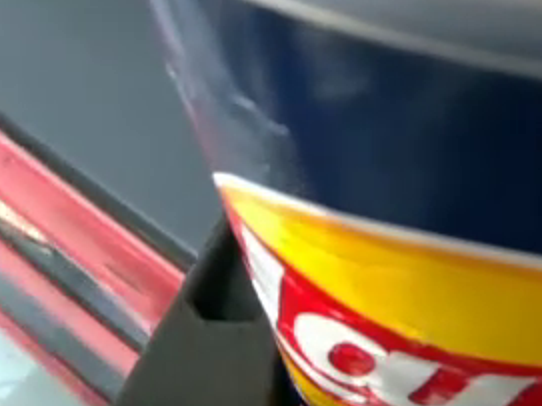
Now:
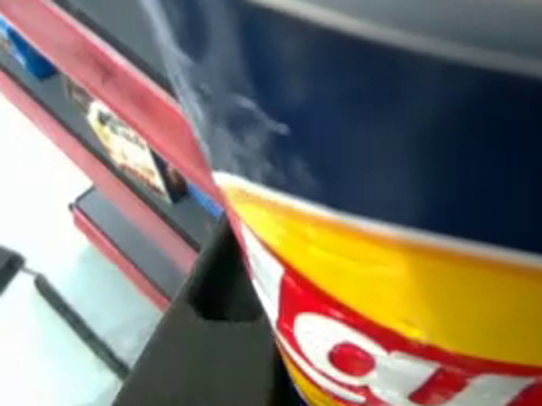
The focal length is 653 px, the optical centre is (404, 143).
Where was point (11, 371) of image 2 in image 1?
out of view
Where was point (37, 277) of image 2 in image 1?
out of view
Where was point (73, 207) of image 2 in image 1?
out of view
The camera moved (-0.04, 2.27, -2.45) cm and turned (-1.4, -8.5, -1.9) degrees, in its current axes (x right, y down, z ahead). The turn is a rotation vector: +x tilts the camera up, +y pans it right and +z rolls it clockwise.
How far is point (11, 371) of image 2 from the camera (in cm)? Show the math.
Same point in image 1: out of view, so can't triangulate
Depth ≈ 124.0 cm
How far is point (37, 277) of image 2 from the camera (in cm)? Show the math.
Same point in image 1: out of view, so can't triangulate
Depth ≈ 133.3 cm
